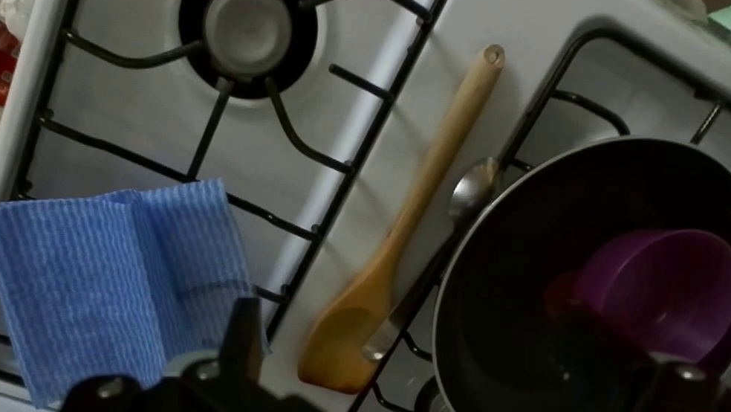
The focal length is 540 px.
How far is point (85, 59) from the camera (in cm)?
38.0
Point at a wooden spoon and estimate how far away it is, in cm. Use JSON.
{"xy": [376, 284], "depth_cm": 44.5}
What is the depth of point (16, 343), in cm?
40.8
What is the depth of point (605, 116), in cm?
42.7
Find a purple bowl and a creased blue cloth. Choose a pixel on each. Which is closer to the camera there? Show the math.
Purple bowl: at (666, 295), depth ≈ 44.3 cm
Creased blue cloth: at (93, 286), depth ≈ 39.5 cm
Depths: 39.5 < 44.3
Closer: creased blue cloth
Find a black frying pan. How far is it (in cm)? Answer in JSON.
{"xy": [510, 317], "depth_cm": 45.4}
